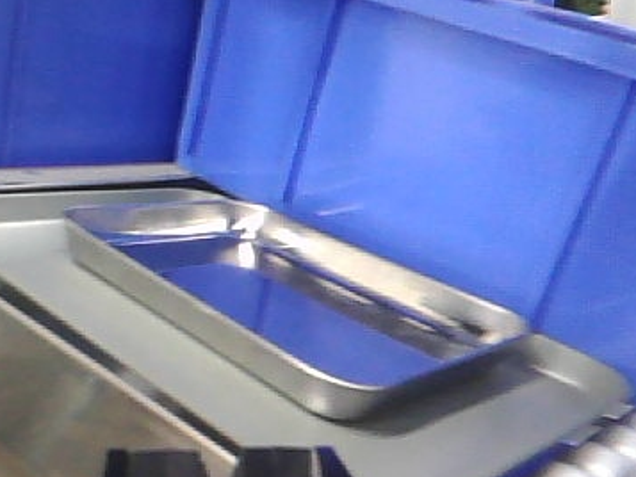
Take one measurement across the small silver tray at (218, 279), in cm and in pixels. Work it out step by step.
Real size ≈ 23.9 cm
Opposite edges: (67, 215), (452, 379)
Size in pixels = √((452 − 67)² + (379 − 215)²) = 418 px
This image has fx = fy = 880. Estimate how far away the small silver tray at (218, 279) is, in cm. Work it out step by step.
Distance from the camera = focal length × real size / size in pixels = 880 × 23.9 / 418 = 50.3 cm
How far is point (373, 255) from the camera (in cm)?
56.2
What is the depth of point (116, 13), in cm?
64.8
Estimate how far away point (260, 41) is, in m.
0.627
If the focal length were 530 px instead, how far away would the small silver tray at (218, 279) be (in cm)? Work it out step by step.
Distance from the camera = focal length × real size / size in pixels = 530 × 23.9 / 418 = 30.3 cm
